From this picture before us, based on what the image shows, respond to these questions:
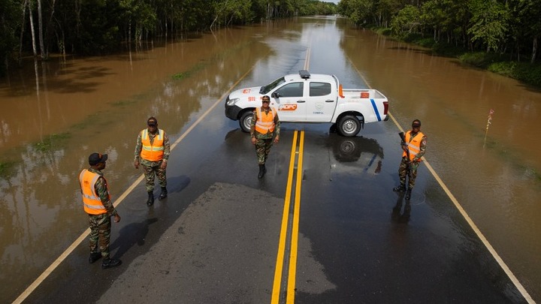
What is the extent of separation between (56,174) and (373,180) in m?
7.50

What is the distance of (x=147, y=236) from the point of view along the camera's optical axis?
693 cm

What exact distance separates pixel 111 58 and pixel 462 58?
30.1 metres

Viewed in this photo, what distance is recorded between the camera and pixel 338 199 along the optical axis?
8.55 metres

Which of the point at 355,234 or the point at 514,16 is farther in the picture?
the point at 514,16

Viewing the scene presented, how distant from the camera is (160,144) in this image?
25.0 ft

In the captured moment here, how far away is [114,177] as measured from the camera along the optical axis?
30.3ft

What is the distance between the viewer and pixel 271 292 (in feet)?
18.2

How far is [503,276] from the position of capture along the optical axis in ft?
20.2

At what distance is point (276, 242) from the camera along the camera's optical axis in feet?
22.3

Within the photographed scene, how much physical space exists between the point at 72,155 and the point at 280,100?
6.06 metres

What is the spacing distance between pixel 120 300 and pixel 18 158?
6883mm

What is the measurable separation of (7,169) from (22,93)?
968 centimetres

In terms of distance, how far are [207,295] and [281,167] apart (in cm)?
511

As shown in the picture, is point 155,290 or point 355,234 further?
point 355,234

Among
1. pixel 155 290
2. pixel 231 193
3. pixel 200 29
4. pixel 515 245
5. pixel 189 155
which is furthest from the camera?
pixel 200 29

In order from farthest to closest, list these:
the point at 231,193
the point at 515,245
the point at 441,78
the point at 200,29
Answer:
the point at 200,29 > the point at 441,78 > the point at 231,193 > the point at 515,245

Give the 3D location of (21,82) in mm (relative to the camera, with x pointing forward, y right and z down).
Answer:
(19938, -12449, -3492)

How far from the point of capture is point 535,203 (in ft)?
28.9

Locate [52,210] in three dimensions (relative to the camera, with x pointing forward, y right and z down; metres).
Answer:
(7.70, -4.21, 1.13)

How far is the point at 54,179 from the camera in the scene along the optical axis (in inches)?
358

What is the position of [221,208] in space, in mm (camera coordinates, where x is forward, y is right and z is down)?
(7992, -986, 1129)

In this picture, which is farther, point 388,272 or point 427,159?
point 427,159
